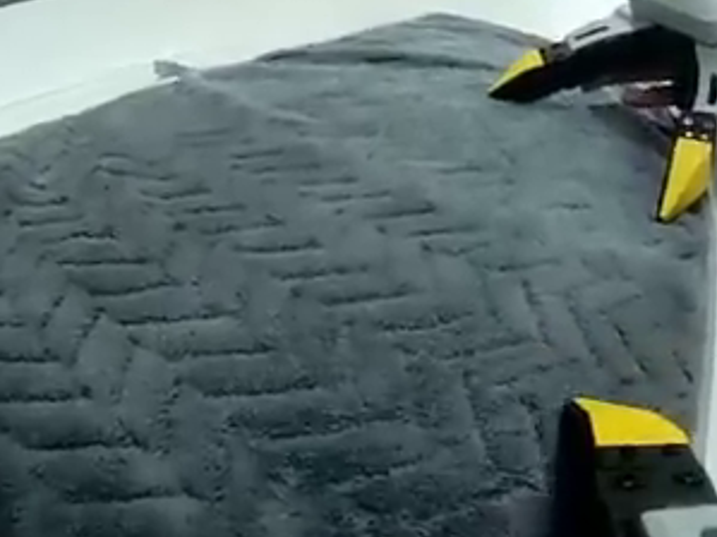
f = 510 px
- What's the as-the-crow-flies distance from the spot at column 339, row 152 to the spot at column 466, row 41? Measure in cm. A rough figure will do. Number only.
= 29
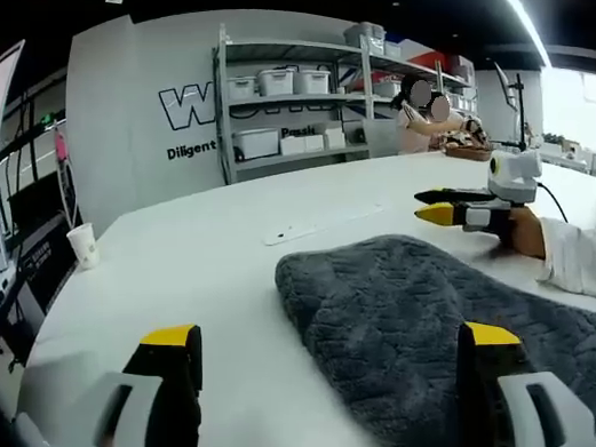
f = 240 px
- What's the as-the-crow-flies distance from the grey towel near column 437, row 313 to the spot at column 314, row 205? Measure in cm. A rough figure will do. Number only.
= 43
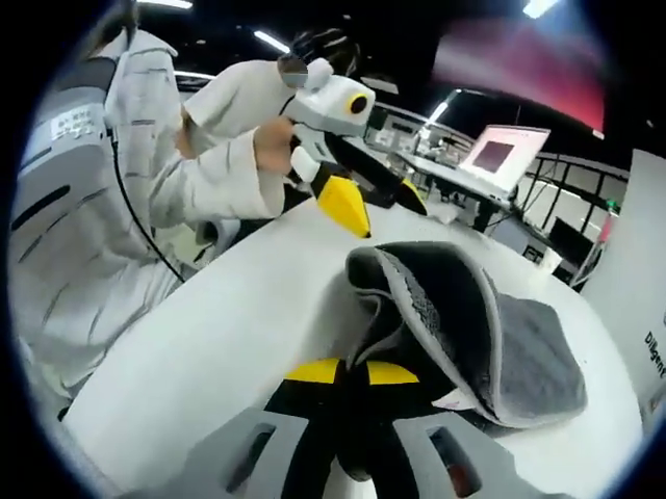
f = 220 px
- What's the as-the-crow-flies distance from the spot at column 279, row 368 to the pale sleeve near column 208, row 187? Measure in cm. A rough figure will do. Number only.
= 25
